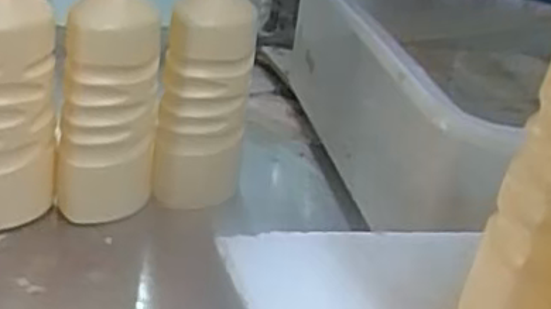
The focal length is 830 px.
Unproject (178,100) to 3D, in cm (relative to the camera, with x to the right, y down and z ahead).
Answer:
(-8.2, -4.5, 69.3)

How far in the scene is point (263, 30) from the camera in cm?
116.9

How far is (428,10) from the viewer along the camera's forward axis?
95.9 cm

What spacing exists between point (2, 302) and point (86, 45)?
0.669ft

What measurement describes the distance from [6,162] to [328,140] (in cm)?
39.1

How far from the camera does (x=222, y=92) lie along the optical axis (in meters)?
0.695

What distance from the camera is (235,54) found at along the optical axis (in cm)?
68.2

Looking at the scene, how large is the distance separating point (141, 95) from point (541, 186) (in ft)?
1.209

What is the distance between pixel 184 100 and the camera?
2.273ft

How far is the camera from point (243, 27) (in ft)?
2.211

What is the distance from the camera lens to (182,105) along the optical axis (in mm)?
696

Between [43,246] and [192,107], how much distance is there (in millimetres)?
170

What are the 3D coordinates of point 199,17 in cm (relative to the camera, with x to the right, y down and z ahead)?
(-6.0, -10.8, 64.8)

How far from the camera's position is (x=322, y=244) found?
0.505 meters

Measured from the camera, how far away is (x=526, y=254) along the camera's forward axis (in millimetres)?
386

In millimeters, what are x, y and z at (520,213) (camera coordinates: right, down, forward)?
(113, 28, 397)

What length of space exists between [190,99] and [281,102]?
1.002 ft
